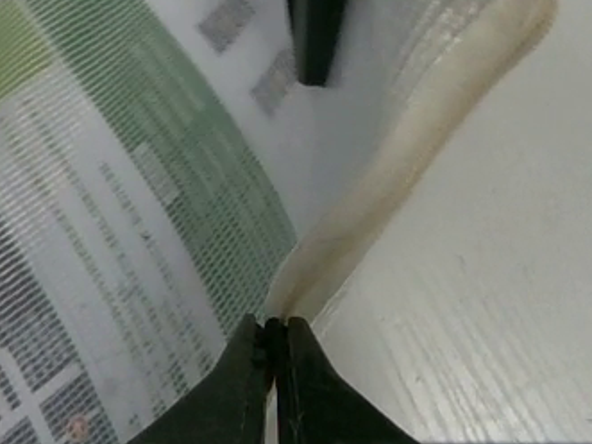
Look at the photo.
1. Is the point at (83, 435) nearer to the camera than the point at (331, 401), or the other way round?
the point at (331, 401)
2. Quick one: depth of the point at (235, 392)? Round it.
around 10 cm
3. The point at (351, 27) or the pouch at (2, 221), farther from camera?
the pouch at (2, 221)
4. The point at (109, 242): less than 50 cm from camera?
yes
5. Estimate the distance between the camera and the point at (229, 106). Round it.
around 26 cm
6. What distance is there between the point at (229, 106) and the pouch at (2, 221)? Round it.
around 9 cm
7. How far are the point at (331, 401) and the point at (351, 27) from each other? Round it.
around 10 cm
